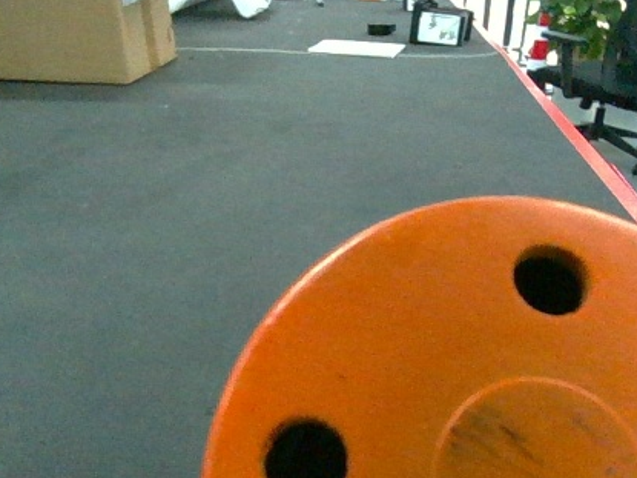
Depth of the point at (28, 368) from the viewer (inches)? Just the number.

18.0

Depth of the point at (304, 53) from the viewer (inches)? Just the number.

58.4

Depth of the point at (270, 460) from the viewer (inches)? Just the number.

2.9

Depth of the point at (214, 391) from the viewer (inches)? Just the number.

16.9

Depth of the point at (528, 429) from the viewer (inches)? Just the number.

2.7

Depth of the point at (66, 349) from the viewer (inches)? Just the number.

18.8

